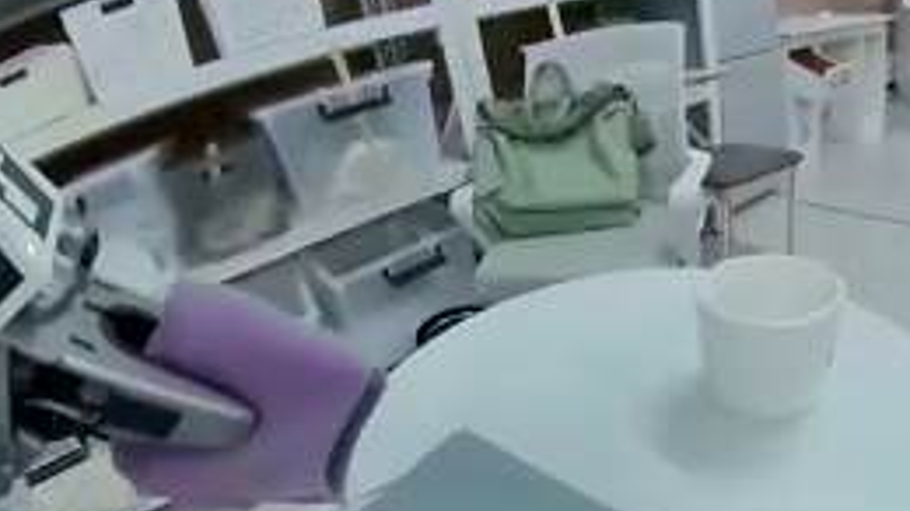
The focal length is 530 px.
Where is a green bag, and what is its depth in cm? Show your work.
Location: (554, 155)
Opposite edges: (474, 152), (649, 152)
Apparent size = 649 - 474 = 175 px
Actual size ~ 45.2 cm
Depth = focal length * actual size / apparent size = 530 * 45.2 / 175 = 136.9 cm
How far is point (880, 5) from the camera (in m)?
3.479
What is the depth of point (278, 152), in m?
1.133
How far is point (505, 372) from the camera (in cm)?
47.4
